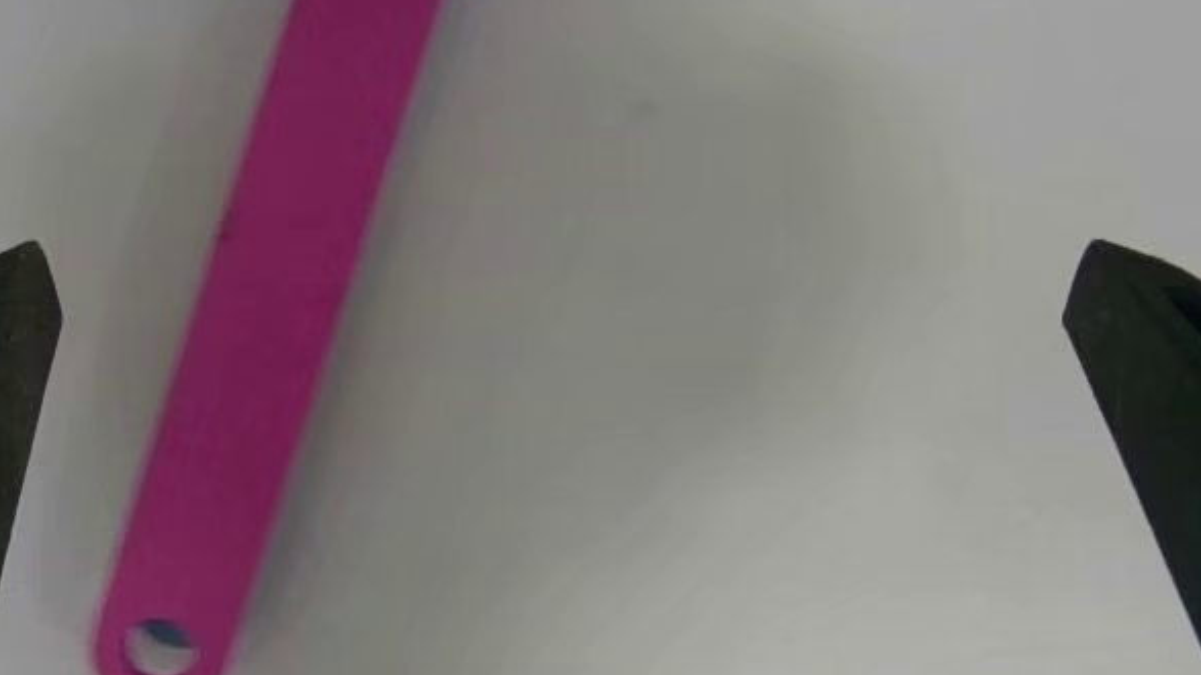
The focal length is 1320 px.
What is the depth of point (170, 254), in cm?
19.6
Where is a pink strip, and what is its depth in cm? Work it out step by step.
Location: (344, 72)
Endpoints: (217, 238), (348, 280)
Apparent span = sqrt((348 - 217)^2 + (280 - 238)^2) = 138 px
Actual span: about 1.8 cm
Distance = focal length * actual span / apparent span = 1320 * 1.8 / 138 = 17.2 cm
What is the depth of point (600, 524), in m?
0.200
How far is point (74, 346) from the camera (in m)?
0.197
